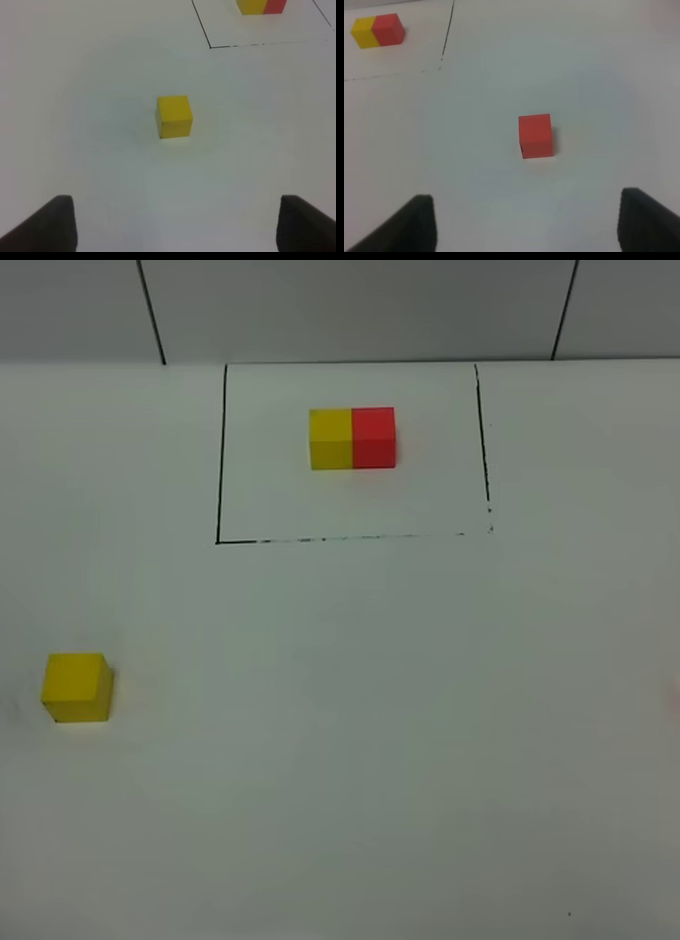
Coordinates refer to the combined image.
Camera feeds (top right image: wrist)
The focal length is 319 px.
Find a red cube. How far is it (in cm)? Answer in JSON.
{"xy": [536, 136], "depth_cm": 36.7}
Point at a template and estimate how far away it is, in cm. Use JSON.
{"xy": [378, 30], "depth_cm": 53.5}
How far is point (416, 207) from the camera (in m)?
0.104
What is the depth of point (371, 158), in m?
0.423
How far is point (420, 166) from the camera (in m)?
0.406
